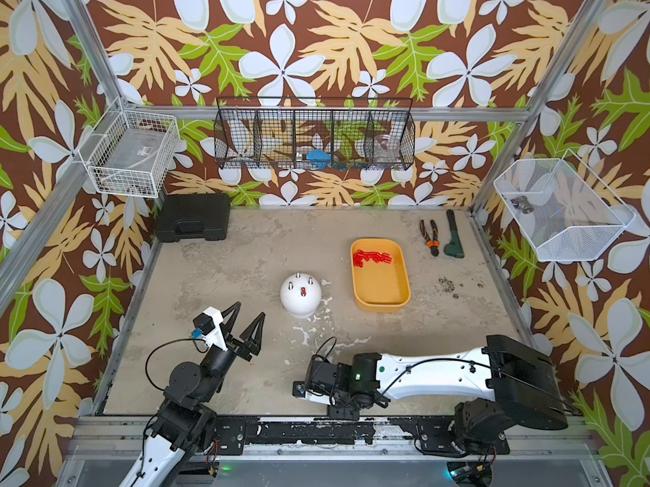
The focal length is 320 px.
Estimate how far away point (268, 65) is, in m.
0.858
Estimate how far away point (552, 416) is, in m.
0.424
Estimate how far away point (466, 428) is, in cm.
62.7
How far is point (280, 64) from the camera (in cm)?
85.6
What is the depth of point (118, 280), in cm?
96.4
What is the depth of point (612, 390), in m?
0.701
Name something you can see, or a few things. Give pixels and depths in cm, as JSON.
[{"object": "white mesh basket", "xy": [566, 217], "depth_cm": 82.7}, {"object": "black plastic tool case", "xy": [206, 216], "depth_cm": 120.4}, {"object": "orange handled pliers", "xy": [433, 244], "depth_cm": 110.9}, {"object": "white wire basket", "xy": [133, 153], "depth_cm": 87.0}, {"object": "green pipe wrench", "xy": [454, 248], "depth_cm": 109.9}, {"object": "black wire basket", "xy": [282, 133], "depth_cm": 99.6}]
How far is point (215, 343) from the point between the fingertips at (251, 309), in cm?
11.1
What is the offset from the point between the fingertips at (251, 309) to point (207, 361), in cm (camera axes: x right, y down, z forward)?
-7.8, 9.2, -7.4
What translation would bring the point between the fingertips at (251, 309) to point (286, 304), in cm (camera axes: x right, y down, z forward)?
7.0, 2.4, 17.2
